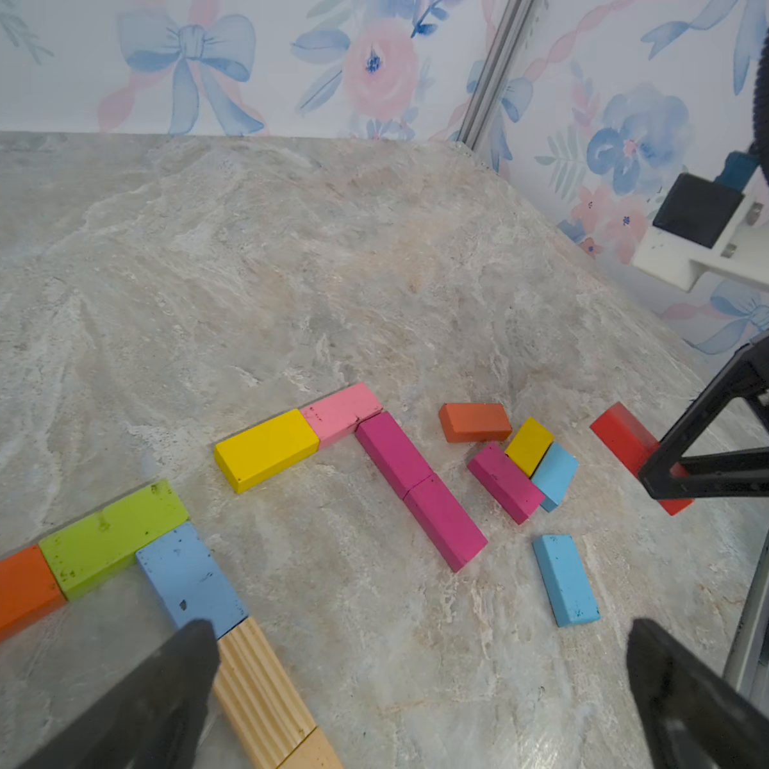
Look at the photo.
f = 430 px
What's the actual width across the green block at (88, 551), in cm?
about 3 cm
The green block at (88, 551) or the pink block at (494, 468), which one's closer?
the green block
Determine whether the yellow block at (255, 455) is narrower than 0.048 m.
yes
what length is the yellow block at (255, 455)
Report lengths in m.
about 0.06 m
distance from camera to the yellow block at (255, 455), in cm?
about 27 cm
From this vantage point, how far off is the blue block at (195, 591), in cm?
about 22 cm
